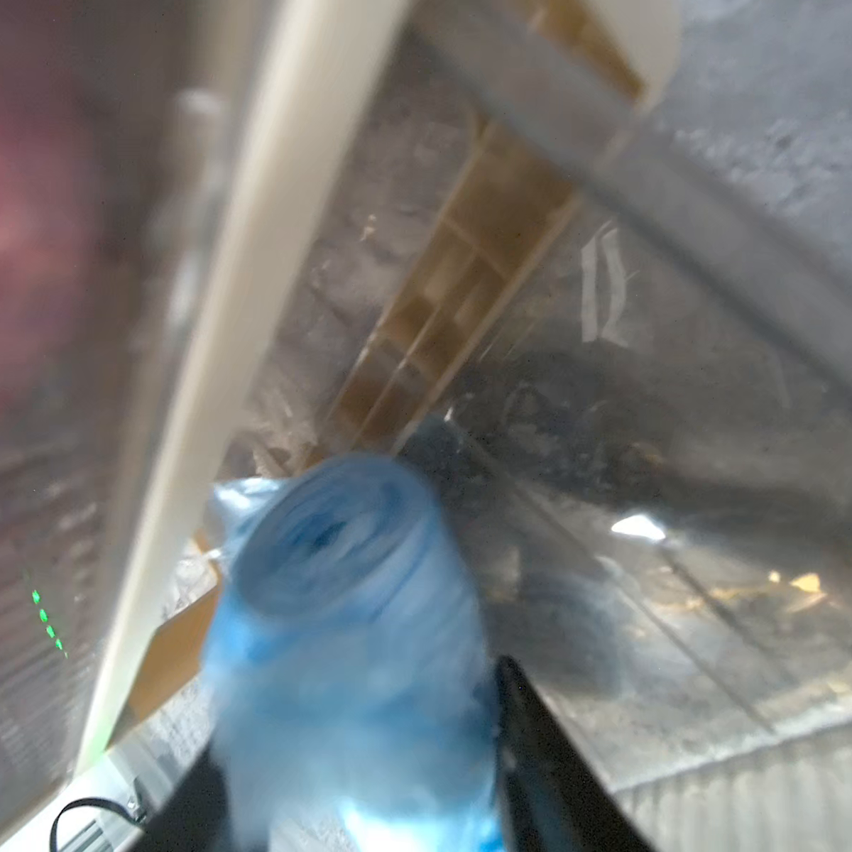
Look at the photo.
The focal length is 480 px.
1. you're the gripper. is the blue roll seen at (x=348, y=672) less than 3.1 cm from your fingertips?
Yep
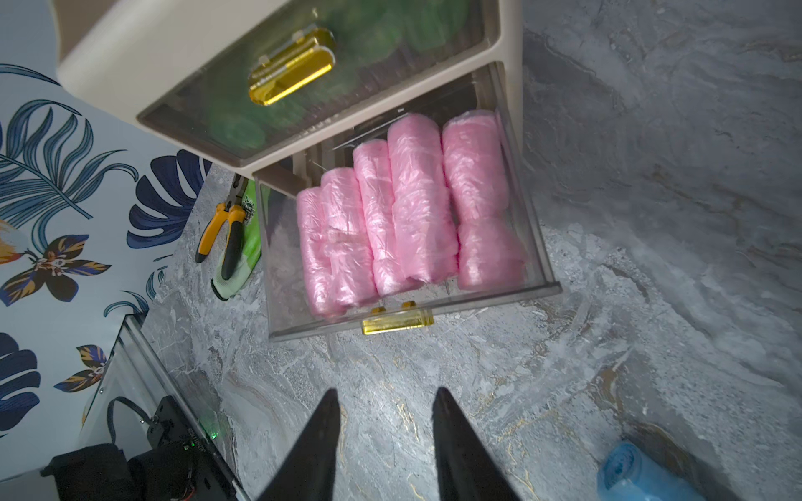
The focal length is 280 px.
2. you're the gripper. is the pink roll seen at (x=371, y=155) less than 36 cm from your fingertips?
Yep
